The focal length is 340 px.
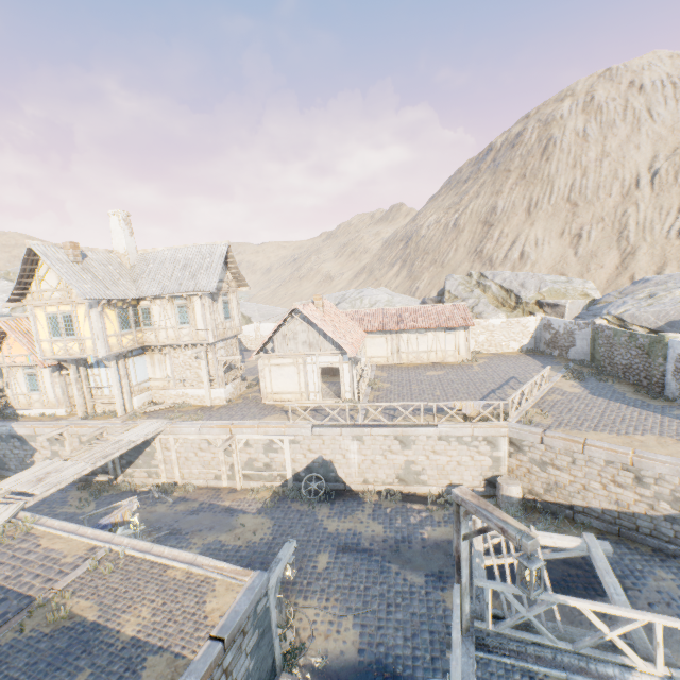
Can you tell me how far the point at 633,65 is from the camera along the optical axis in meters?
68.6

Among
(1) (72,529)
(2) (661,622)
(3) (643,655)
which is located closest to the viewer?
(2) (661,622)

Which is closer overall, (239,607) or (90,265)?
(239,607)

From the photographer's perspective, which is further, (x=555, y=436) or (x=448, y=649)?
(x=555, y=436)

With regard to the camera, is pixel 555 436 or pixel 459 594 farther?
pixel 555 436

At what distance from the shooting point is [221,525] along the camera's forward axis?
49.5 feet

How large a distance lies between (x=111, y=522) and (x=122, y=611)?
4485 mm

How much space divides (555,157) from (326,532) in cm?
7566

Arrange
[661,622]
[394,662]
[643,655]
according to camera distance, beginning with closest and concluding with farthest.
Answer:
1. [661,622]
2. [643,655]
3. [394,662]

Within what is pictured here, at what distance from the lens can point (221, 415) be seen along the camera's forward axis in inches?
760

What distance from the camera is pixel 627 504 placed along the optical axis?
12.6 m

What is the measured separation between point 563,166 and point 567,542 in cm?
7162

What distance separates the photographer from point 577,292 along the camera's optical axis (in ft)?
103

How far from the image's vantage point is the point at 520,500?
1458 centimetres

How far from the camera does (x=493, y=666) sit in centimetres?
599

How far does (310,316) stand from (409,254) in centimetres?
6289

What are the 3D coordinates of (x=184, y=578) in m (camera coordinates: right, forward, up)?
(-3.84, 8.38, -5.88)

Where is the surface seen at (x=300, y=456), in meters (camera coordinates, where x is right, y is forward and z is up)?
(-2.01, 17.16, -5.87)

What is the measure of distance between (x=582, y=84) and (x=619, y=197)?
43.9 m

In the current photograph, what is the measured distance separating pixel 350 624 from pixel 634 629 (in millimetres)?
7184

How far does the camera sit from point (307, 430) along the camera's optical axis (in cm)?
1673

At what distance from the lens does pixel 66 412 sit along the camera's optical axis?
21.5m

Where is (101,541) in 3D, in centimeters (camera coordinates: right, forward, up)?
(-684, 975, -577)
